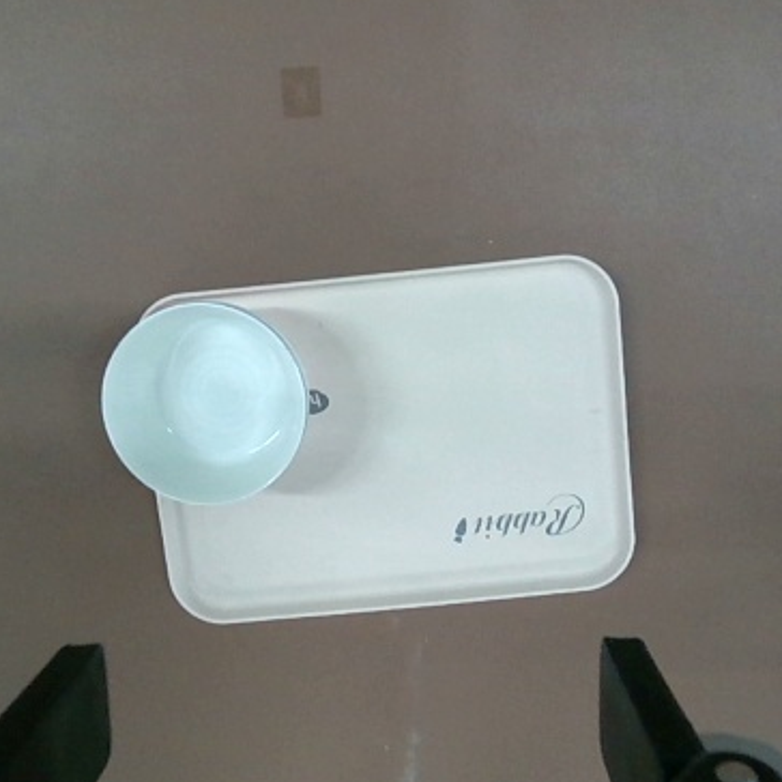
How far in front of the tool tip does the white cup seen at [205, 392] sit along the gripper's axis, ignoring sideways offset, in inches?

14.1in

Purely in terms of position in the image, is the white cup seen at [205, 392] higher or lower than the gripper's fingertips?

Higher

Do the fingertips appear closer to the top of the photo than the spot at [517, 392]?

No

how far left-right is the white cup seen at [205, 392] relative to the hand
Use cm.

Left 11.9cm

